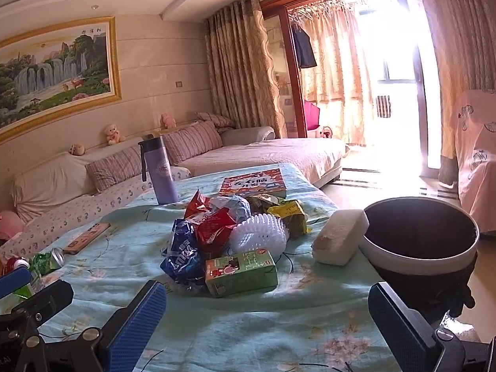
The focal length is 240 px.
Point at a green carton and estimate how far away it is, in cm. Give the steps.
Position in the image: (241, 277)
Opposite edges: (204, 277), (276, 268)
Size in pixels = √((276 − 204)² + (277 − 268)²) = 73 px
True size ≈ 8.7 cm
Distance from the camera = focal length × true size / size in pixels = 240 × 8.7 / 73 = 28.6 cm
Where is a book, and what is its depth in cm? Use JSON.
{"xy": [253, 182], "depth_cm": 61.3}
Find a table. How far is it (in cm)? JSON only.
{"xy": [261, 356], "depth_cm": 19.7}
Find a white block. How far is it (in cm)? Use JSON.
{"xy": [339, 238], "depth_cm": 29.0}
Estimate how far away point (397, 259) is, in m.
0.254
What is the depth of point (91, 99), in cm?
180.4
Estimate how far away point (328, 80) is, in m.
3.343
